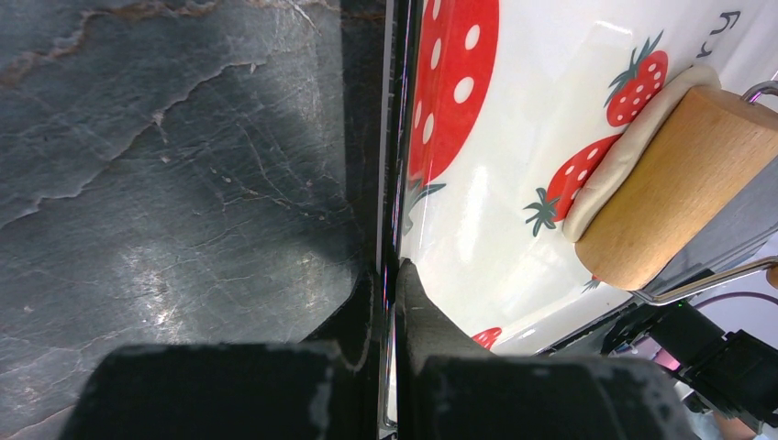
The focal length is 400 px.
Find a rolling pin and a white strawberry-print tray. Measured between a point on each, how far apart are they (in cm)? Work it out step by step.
Rolling pin: at (711, 148), depth: about 15.9 cm
White strawberry-print tray: at (541, 73), depth: about 13.1 cm
Gap in the image plane: about 8.2 cm
Depth gap = 15.9 - 13.1 = 2.8 cm
Straight-line distance = sqrt(gap in the image plane^2 + depth gap^2) = sqrt(8.2^2 + 2.8^2) = 8.7 cm
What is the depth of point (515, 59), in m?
0.12
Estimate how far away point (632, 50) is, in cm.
14.6
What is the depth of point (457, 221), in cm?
16.0
